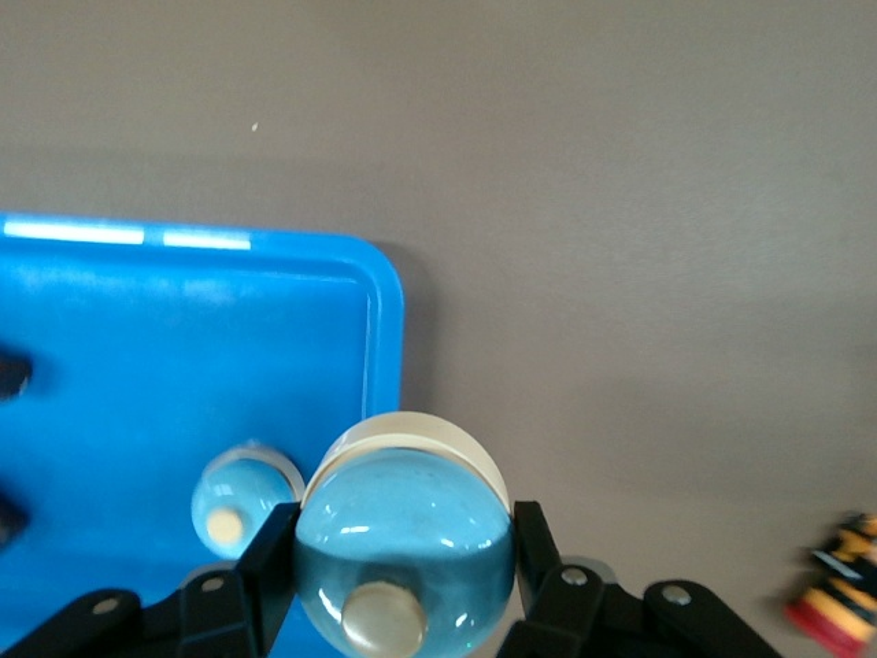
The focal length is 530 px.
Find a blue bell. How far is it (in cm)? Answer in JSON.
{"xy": [400, 546], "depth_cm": 12.1}
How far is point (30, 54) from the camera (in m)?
0.312
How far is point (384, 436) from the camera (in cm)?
14.3
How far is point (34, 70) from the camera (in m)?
0.313
